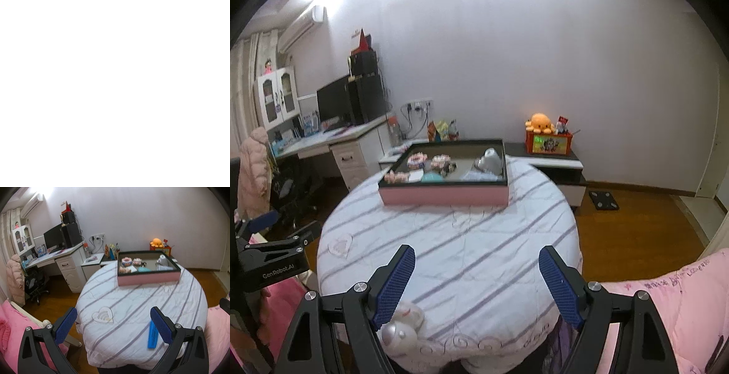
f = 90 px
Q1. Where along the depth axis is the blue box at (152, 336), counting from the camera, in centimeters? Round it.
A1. Approx. 17 centimetres.

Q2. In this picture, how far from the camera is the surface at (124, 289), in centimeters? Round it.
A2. Approx. 34 centimetres.

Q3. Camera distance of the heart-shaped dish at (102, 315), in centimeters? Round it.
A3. Approx. 26 centimetres.

